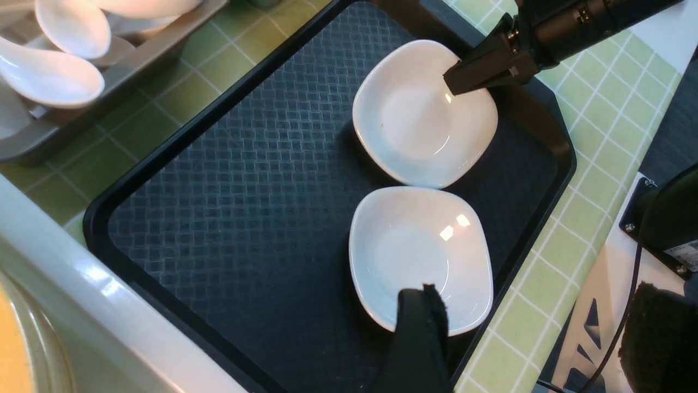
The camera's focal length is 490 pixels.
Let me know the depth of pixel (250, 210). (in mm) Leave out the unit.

413

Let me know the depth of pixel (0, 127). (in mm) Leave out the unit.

299

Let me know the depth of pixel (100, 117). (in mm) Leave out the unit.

405

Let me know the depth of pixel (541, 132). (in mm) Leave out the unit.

525

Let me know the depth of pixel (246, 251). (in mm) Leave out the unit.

399

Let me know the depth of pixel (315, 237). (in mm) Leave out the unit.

421

